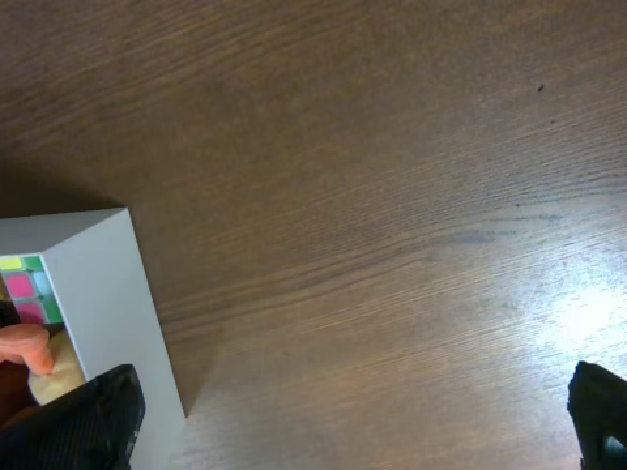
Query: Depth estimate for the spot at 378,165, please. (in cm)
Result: 29.0 centimetres.
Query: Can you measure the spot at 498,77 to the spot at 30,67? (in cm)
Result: 30.6 centimetres.
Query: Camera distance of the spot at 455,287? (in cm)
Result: 31.3 centimetres.
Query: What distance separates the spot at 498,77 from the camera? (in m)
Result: 0.265 metres.
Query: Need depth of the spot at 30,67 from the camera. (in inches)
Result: 11.5 inches.
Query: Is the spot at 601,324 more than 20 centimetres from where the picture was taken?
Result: Yes.
